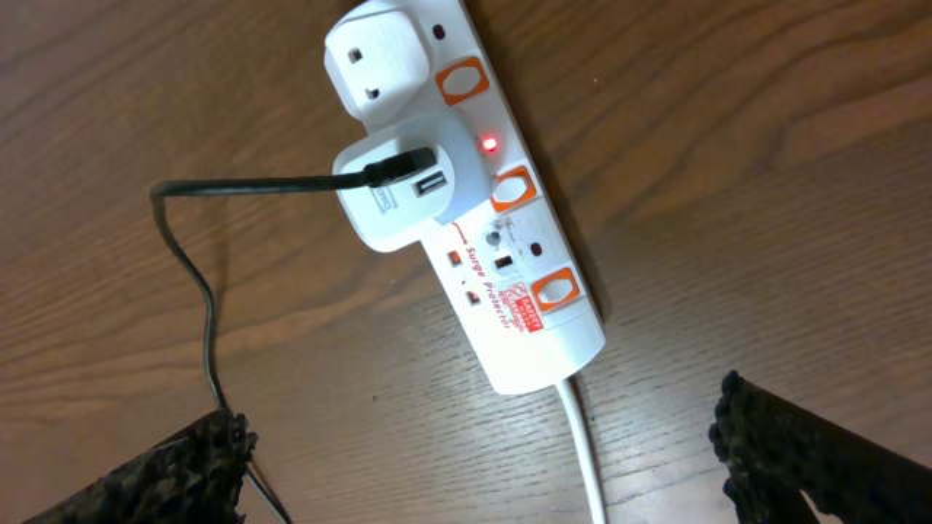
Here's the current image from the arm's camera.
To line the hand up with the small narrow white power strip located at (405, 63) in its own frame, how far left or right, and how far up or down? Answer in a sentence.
In the gripper frame, pointing the fingers straight at the small narrow white power strip located at (405, 63) calls for a shift of 0.026 m to the left and 0.063 m up.
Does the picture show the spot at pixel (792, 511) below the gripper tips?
Yes.
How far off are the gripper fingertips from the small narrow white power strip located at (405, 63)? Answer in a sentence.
Measured at the fingertips, my distance to the small narrow white power strip located at (405, 63) is 0.173 m.
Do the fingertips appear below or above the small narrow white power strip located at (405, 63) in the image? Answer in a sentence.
In the image, the fingertips are below the small narrow white power strip located at (405, 63).
